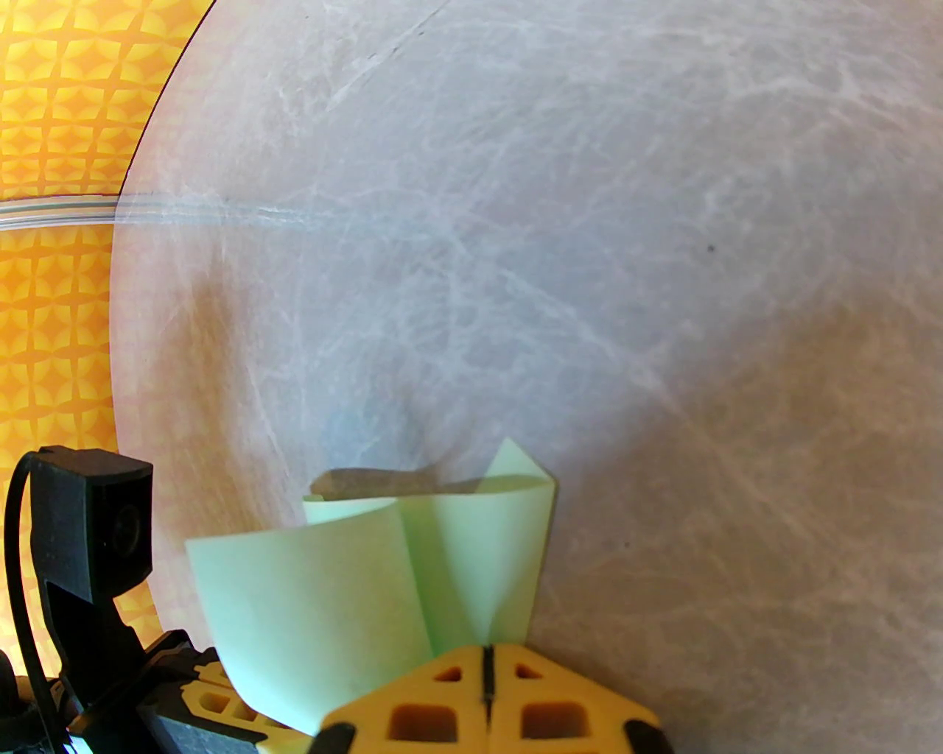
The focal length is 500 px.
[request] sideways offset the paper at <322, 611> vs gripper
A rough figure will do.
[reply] 3 cm left.
